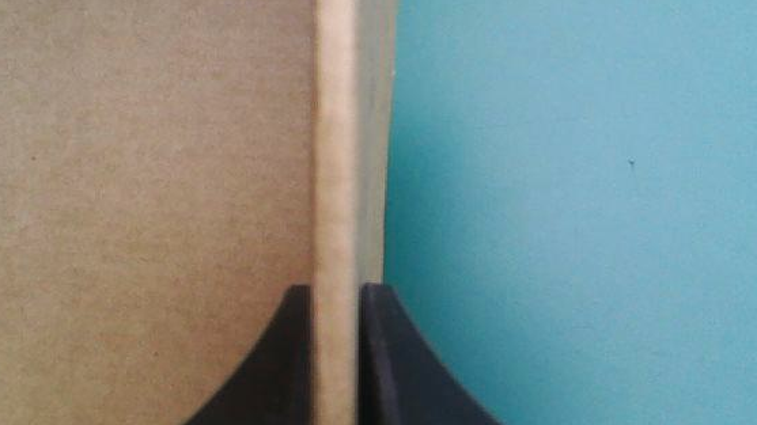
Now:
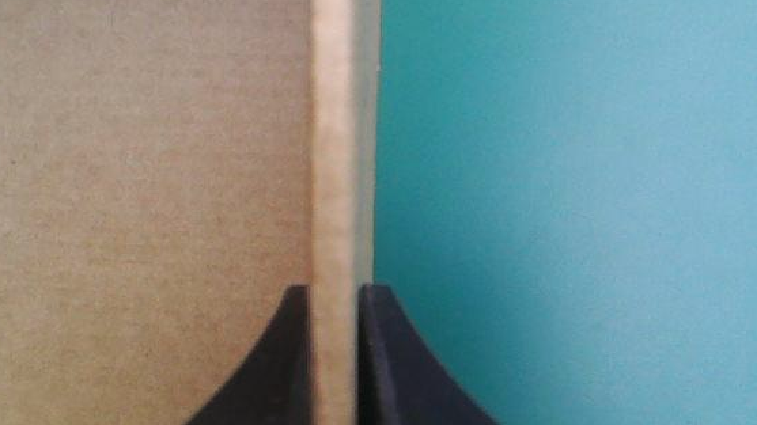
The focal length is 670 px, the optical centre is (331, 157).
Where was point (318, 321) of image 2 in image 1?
moved
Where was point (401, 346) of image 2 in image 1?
on the gripper
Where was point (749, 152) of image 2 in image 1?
[488, 7]
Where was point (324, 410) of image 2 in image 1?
moved
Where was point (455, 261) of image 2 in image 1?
hidden
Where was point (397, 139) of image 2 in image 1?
hidden
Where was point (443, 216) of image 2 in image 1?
hidden
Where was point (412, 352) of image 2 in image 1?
on the gripper
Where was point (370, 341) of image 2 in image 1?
on the gripper
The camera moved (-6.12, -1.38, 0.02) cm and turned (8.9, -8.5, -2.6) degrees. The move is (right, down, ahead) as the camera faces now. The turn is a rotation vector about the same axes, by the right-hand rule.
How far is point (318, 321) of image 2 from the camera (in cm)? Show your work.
In image 1: it moved, so can't triangulate
Depth ≈ 8.1 cm
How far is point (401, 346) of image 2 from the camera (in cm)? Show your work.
In image 1: it moves with the camera, so can't triangulate
Depth ≈ 9.5 cm
